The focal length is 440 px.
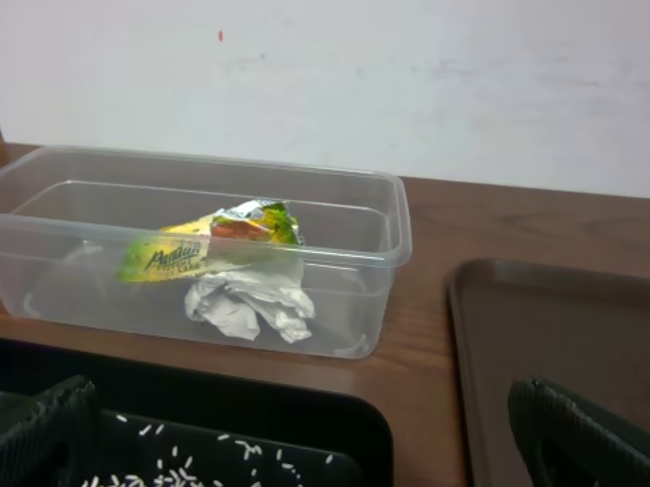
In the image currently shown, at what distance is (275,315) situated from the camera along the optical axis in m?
0.303

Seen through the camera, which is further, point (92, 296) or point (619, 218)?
point (619, 218)

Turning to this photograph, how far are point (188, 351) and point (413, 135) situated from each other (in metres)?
0.410

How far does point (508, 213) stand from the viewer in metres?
0.544

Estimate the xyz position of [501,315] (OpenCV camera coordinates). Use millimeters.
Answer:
(149, 61, 379)

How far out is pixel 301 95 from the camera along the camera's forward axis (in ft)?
1.883

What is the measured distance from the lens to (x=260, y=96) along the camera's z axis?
58.0 cm

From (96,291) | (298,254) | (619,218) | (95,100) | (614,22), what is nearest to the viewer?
(298,254)

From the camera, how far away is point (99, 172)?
1.282 ft

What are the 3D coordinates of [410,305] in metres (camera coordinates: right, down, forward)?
(0.074, 0.053, 0.386)

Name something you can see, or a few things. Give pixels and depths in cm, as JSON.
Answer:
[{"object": "snack wrapper", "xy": [213, 244], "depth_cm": 27.4}]

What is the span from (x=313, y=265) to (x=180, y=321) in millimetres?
116

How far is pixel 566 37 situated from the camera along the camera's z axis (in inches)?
20.22

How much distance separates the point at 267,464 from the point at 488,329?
0.209m

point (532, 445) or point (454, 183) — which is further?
point (454, 183)

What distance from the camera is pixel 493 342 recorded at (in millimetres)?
350

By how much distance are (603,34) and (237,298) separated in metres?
0.510

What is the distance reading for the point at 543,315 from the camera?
0.383m
